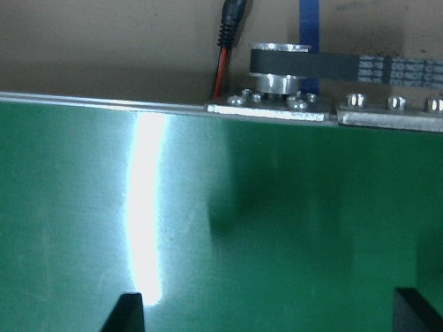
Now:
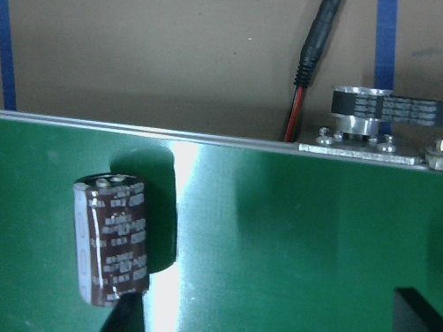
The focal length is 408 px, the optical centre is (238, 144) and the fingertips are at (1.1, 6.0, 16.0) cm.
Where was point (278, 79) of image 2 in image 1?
[202, 41]
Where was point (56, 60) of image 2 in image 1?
out of view
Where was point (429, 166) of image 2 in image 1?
[338, 121]
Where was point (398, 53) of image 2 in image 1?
[322, 8]
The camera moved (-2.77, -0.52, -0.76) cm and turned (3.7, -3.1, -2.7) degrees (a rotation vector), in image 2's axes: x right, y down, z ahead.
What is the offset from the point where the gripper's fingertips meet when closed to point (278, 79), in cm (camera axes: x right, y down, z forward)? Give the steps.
Same point in image 1: (202, 41)
Lens distortion: small
Corrected for the turn = (202, 41) rotated by (-3.7, 3.1, 2.7) degrees = (229, 68)
Disparity in x = 229 - 278 = -49 px
Pixels from centre = 229 - 238 = -9 px
Depth = (focal length · move right - pixels from centre · move ahead) / disparity = (408 · (-2.77) - (-9) · (-0.76)) / (-49) = (-1130.16 - 6.84) / (-49) = -1137 / (-49) = 23.2 cm
Right of the camera = (x - centre x) · depth / focal length = (278 - 238) · 23.2 / 408 = 2.3 cm
Down from the camera = (y - centre y) · depth / focal length = (79 - 144) · 23.2 / 408 = -3.7 cm
Offset = (right, down, depth) - fingertips = (2.3, -3.7, 23.2) - (1.1, 6.0, 16.0) = (1.2, -9.7, 7.2) cm
If I closed now, would that point be between the fingertips? no
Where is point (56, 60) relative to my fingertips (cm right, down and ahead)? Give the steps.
Same point in image 1: out of view, so can't triangulate
Depth ≈ 26.8 cm
Right of the camera = (x - centre x) · depth / focal length = (56 - 238) · 26.8 / 408 = -12.0 cm
Down from the camera = (y - centre y) · depth / focal length = (60 - 144) · 26.8 / 408 = -5.5 cm
Offset = (right, down, depth) - fingertips = (-12.0, -5.5, 26.8) - (1.1, 6.0, 16.0) = (-13.1, -11.5, 10.8) cm
If I closed now, would that point be between the fingertips? no
